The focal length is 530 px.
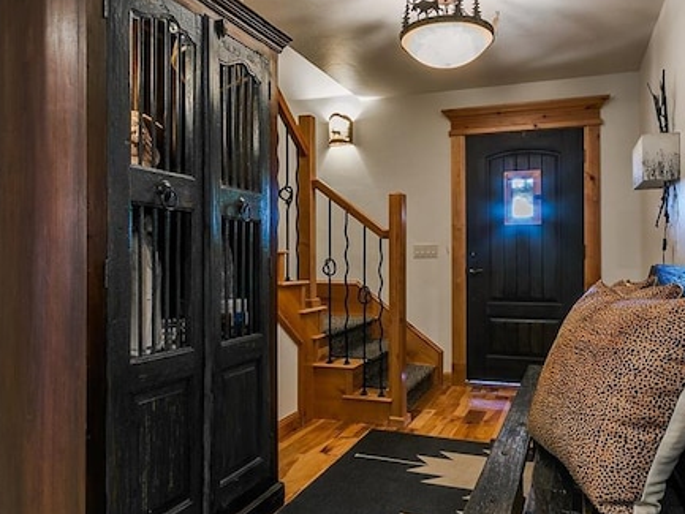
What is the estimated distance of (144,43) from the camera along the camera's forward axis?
1.63 meters

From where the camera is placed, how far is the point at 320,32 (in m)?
3.33

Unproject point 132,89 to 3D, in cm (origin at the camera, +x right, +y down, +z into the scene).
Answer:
(-59, -48, 159)

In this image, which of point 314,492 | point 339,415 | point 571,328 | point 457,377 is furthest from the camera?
point 457,377

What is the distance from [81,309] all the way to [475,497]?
1.09m

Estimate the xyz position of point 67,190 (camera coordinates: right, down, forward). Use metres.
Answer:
(-0.70, -0.17, 1.46)

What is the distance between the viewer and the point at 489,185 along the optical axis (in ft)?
14.1

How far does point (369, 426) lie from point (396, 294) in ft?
2.63

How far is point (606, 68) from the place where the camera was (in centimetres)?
377

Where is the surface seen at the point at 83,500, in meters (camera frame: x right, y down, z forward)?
(-0.65, 0.62, 1.46)

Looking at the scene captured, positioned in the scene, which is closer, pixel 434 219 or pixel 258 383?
pixel 258 383

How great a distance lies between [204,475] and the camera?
72.5 inches

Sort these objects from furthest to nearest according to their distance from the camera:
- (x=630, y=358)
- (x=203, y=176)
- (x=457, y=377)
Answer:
(x=457, y=377) > (x=203, y=176) > (x=630, y=358)

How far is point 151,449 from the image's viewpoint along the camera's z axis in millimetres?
1659

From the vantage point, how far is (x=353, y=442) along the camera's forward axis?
2.99m

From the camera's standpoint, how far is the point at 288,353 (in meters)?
3.22

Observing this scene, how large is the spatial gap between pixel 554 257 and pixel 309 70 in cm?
246

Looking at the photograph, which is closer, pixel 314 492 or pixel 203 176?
pixel 203 176

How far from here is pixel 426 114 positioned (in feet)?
14.8

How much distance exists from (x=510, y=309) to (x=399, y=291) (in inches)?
58.7

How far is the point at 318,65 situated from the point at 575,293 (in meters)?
2.65

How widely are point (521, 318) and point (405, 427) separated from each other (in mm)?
1584

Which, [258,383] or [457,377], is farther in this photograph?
[457,377]
